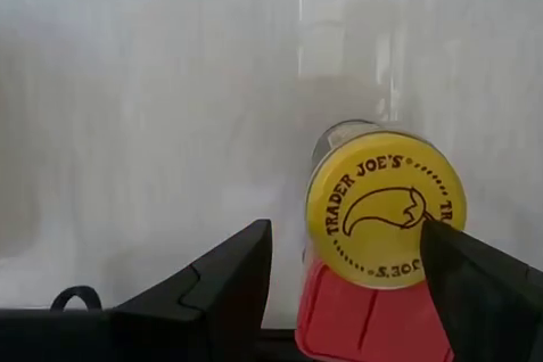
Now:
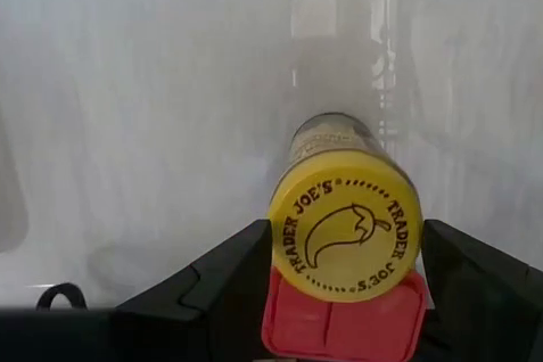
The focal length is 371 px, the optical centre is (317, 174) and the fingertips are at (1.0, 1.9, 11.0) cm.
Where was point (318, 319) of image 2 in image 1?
[358, 312]
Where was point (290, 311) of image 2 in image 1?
[330, 302]
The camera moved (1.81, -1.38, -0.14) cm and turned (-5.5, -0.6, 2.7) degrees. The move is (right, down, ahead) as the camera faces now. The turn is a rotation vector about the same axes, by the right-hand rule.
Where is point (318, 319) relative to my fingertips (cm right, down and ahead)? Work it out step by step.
In image 1: (358, 312)
Lens distortion: small
Corrected for the turn = (358, 312) rotated by (5.5, 0.6, -2.7) degrees = (366, 271)
Parallax in x = 366 − 318 = 48 px
Pixels from centre = 366 − 317 = 49 px
Depth = (focal length × move right − pixels from centre × move ahead) / parallax = (371 × 1.81 − 49 × (-0.14)) / 48 = (671.51 − (-6.86)) / 48 = 678.37 / 48 = 14.1 cm
Right of the camera = (x − centre x) × depth / focal length = (318 − 317) × 14.1 / 371 = 0.0 cm
Down from the camera = (y − centre y) × depth / focal length = (319 − 174) × 14.1 / 371 = 5.5 cm
Offset = (right, down, depth) − fingertips = (0.0, 5.5, 14.1) − (1.0, 1.9, 11.0) = (-1.0, 3.6, 3.1) cm
Between the fingers? no
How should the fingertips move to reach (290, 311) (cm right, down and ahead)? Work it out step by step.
In image 1: (330, 302)
Lens distortion: small
Corrected for the turn = (330, 302) rotated by (5.5, 0.6, -2.7) degrees = (339, 263)
Parallax in x = 339 − 290 = 49 px
Pixels from centre = 339 − 317 = 22 px
Depth = (focal length × move right − pixels from centre × move ahead) / parallax = (371 × 1.81 − 22 × (-0.14)) / 49 = (671.51 − (-3.08)) / 49 = 674.59 / 49 = 13.8 cm
Right of the camera = (x − centre x) × depth / focal length = (290 − 317) × 13.8 / 371 = -1.0 cm
Down from the camera = (y − centre y) × depth / focal length = (311 − 174) × 13.8 / 371 = 5.1 cm
Offset = (right, down, depth) − fingertips = (-1.0, 5.1, 13.8) − (1.0, 1.9, 11.0) = (-2.0, 3.2, 2.8) cm
Between the fingers? no
